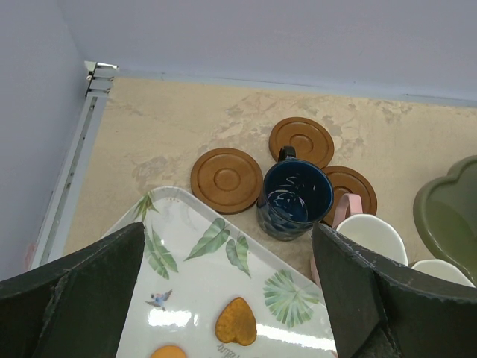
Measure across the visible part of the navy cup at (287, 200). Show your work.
Real size ~ 11.3 cm
Opposite edges: (264, 231), (315, 166)
Apparent size = sqrt((315 - 264)**2 + (231 - 166)**2) = 83 px
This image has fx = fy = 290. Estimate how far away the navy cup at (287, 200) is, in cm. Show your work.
Depth = focal length * real size / apparent size = 290 * 11.3 / 83 = 39.5 cm
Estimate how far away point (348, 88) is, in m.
0.57
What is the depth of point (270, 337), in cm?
34.9
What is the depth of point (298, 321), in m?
0.36
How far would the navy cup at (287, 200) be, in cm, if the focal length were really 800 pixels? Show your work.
Depth = focal length * real size / apparent size = 800 * 11.3 / 83 = 108.9 cm
